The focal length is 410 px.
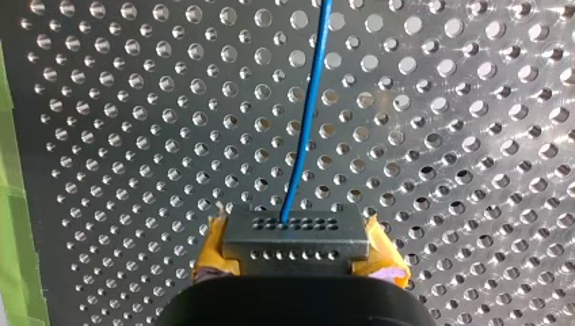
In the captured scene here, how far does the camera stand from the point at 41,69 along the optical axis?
0.861 feet

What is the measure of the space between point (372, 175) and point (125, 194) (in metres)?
0.172

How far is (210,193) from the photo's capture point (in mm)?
274

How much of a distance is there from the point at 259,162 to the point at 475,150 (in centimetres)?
12.7

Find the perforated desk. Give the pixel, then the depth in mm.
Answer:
[475, 204], 242 mm

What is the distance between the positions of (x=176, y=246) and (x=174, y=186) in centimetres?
4.8

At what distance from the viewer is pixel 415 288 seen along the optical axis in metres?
0.272

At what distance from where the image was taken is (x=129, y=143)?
0.271m

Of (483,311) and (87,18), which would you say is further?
(483,311)

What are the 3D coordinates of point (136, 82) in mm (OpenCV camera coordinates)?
(-95, -57, 255)

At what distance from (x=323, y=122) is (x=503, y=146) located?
10.0 cm

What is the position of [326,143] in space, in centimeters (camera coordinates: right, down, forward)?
(2.2, -1.9, 24.5)

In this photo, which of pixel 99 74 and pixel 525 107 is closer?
pixel 525 107

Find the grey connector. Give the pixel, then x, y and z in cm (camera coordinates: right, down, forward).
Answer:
(294,230), at (0.2, 1.7, 12.3)

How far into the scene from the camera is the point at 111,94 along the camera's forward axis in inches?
10.23

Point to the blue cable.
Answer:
(308, 116)

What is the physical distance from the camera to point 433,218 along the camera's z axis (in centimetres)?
25.2

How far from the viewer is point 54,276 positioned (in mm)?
331

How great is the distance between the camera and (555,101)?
21.3 cm

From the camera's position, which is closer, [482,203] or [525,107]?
[525,107]
